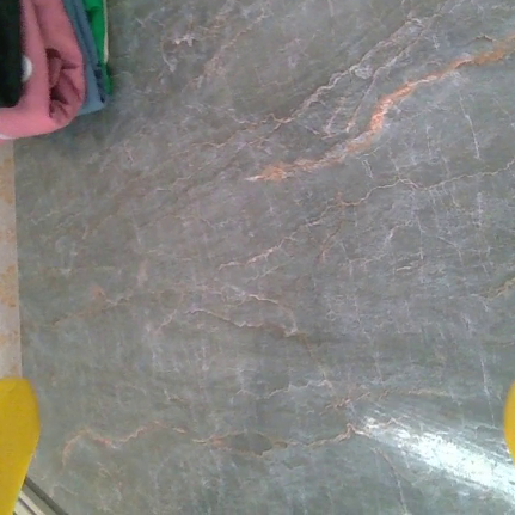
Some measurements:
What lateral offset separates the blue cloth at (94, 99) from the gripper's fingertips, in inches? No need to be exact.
Close to 5 in to the left.
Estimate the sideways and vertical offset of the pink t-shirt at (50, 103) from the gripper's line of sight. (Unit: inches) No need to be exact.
The move is 6 in to the left and 0 in up.
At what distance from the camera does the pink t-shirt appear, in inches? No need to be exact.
Roughly 13 in from the viewpoint.
